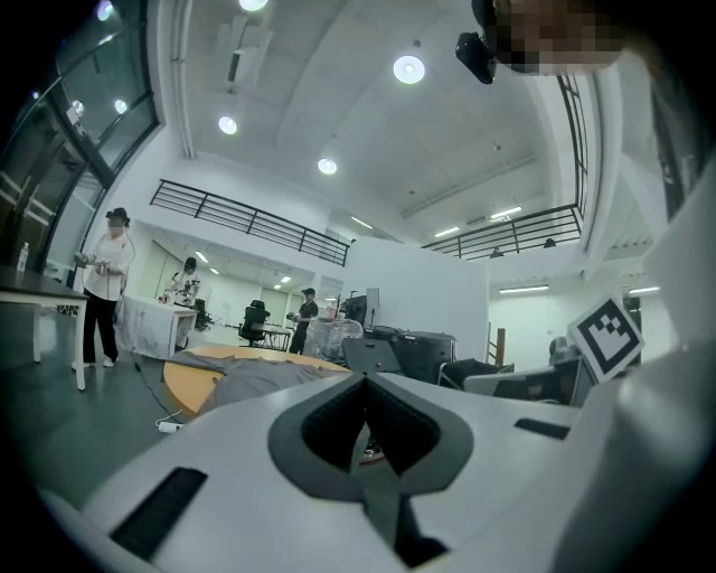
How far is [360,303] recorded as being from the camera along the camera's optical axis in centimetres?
355.7

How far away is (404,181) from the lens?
535.9cm

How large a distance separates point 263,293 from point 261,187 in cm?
502.4

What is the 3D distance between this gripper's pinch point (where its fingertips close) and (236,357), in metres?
1.051

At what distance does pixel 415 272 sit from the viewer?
2996 millimetres

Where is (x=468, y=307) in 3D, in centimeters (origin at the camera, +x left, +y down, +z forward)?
(-147.7, 26.7, 209.6)

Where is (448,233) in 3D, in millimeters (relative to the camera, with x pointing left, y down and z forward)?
(-3891, -2445, 6879)

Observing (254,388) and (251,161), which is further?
(251,161)

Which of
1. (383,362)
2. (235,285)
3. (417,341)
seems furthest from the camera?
(235,285)

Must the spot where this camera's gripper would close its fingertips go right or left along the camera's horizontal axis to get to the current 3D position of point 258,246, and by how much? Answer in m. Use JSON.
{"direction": "left", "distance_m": 2.700}

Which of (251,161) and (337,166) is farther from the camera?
(337,166)

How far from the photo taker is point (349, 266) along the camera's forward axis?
5.125m

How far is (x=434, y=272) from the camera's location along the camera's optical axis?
2.673m

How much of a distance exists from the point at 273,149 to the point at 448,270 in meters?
6.055

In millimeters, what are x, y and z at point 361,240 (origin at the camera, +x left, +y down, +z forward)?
(-28, -1446, 4978)

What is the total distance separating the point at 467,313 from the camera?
2.085 metres

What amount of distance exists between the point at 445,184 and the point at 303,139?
494.5 centimetres

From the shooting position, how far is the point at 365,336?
7.606 feet

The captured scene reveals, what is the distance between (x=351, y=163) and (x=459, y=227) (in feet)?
16.447

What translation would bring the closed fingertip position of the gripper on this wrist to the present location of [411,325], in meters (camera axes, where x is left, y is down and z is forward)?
(-0.842, 0.579, 2.653)

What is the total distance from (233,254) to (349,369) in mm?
4902

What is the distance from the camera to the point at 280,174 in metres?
4.394

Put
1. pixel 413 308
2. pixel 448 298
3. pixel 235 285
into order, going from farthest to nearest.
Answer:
1. pixel 235 285
2. pixel 413 308
3. pixel 448 298

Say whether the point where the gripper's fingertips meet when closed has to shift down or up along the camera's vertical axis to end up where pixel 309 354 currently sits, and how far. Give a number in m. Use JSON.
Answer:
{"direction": "down", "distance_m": 0.713}

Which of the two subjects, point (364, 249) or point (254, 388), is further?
point (364, 249)

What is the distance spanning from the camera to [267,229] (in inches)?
168.35

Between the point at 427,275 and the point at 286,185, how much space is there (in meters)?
4.997
